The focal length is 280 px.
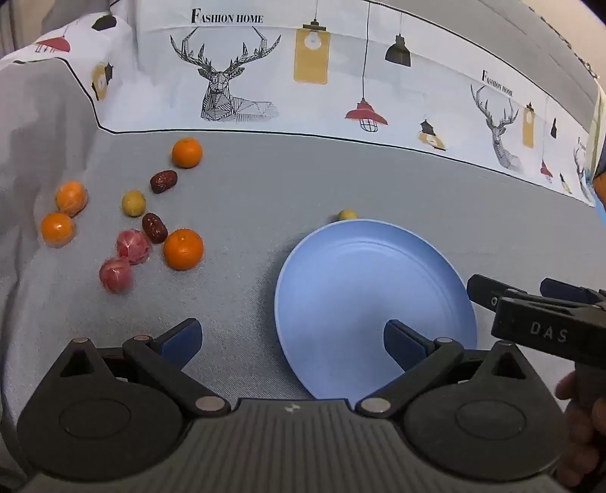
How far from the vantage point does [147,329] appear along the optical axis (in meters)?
0.20

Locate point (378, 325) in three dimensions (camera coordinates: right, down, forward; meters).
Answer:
(0.075, 0.064, 0.240)

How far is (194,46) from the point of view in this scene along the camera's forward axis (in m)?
0.37

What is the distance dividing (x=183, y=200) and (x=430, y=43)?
549 mm

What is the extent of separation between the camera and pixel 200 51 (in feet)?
1.23

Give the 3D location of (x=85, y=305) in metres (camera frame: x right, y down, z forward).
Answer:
(-0.188, 0.046, 0.200)

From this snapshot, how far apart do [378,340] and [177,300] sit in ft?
0.58

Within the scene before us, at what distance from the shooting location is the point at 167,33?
0.34 meters

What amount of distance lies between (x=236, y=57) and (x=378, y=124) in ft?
0.89

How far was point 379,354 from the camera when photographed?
22.4 cm

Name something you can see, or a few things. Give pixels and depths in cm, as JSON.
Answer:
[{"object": "smooth round orange", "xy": [183, 248], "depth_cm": 22.8}, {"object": "grey cloth-covered bench", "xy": [234, 236], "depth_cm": 27.4}, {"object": "small yellow-green fruit", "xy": [133, 202], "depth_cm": 25.0}]

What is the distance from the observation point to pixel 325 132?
0.41 m

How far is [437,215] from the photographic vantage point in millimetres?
347

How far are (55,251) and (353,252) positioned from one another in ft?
1.05

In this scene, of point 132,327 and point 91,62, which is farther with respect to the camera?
point 91,62

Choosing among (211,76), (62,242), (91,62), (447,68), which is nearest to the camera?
(62,242)

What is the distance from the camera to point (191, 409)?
0.06 meters

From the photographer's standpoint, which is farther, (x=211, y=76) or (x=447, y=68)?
(x=447, y=68)
